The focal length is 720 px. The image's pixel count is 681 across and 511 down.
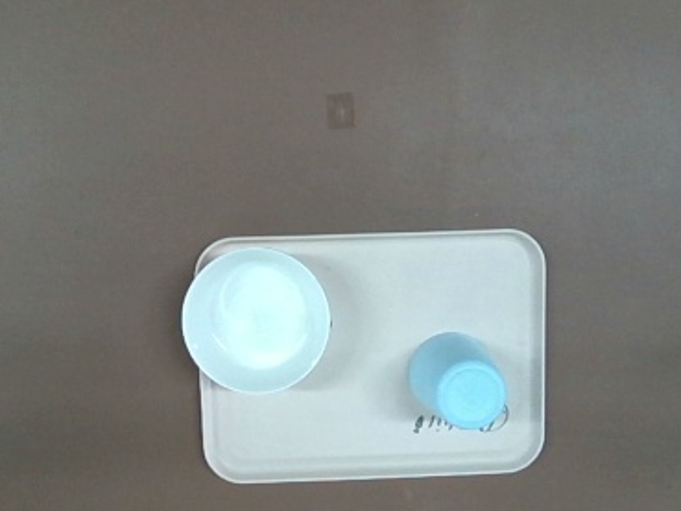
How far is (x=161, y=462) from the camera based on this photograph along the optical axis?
2.066 ft

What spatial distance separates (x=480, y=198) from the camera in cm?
63.8

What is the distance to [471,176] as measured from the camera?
0.637 m

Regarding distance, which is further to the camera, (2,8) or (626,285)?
(626,285)

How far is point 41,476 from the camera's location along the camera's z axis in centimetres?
62.3

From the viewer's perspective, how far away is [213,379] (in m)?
0.581

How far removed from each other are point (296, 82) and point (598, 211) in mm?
289

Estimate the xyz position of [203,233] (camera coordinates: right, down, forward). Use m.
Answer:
(-0.120, -0.019, 0.623)

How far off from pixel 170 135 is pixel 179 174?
0.034 meters

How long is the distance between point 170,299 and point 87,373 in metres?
0.100

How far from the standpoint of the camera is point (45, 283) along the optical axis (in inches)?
24.23

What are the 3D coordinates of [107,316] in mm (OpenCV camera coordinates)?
(-206, 54, 620)

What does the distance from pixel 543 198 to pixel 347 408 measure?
254mm

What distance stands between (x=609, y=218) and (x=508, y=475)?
0.249m

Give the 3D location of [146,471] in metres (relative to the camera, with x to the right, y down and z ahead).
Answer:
(-0.176, 0.196, 0.629)

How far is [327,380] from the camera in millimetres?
636

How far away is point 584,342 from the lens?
65.1cm

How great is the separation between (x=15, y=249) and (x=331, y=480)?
13.69 inches

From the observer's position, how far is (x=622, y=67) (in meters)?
0.641
